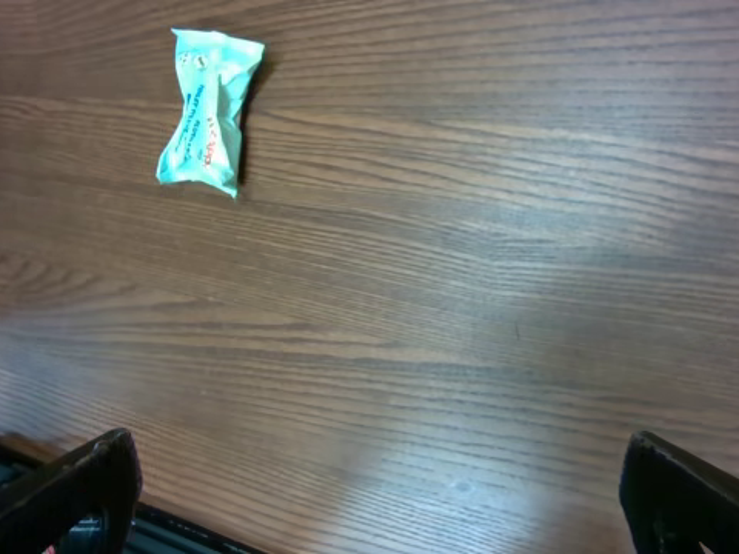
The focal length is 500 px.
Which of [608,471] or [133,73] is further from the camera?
[133,73]

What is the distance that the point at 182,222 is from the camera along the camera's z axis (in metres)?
0.439

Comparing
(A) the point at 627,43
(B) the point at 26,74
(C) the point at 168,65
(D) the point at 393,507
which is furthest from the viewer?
(B) the point at 26,74

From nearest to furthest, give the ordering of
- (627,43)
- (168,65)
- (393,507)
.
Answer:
(627,43), (393,507), (168,65)

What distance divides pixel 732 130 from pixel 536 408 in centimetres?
21.3

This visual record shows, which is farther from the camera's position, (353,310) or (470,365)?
(353,310)

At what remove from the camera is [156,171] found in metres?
0.446

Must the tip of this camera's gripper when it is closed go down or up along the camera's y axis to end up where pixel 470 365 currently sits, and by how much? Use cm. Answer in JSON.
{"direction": "down", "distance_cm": 2.9}

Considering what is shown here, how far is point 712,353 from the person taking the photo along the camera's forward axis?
304 mm

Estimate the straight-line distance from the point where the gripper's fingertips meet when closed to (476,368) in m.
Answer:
0.273

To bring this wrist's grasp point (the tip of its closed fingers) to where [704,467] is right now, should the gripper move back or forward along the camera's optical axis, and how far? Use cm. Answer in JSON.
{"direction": "back", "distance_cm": 1.9}

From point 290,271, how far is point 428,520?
218mm

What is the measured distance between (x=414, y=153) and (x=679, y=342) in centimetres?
21.6

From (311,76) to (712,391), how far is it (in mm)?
354

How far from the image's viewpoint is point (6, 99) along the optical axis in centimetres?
50.6

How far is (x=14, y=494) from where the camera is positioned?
0.224ft

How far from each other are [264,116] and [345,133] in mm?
74

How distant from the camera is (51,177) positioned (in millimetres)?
490

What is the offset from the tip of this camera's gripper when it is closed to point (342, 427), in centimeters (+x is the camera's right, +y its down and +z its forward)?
(-2.2, 8.4, 29.9)

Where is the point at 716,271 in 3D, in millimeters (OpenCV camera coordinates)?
(214, -3, 301)

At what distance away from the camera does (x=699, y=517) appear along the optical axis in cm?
7.2

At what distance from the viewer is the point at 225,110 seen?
15.46 inches

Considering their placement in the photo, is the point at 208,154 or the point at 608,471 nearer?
the point at 608,471

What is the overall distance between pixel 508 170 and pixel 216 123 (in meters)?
0.223

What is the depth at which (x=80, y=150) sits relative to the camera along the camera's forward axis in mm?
475

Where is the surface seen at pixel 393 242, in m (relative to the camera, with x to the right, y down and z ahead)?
(0.018, -0.026, 0.373)

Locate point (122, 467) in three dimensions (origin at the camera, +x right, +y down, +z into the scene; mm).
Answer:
(-45, 35, 91)
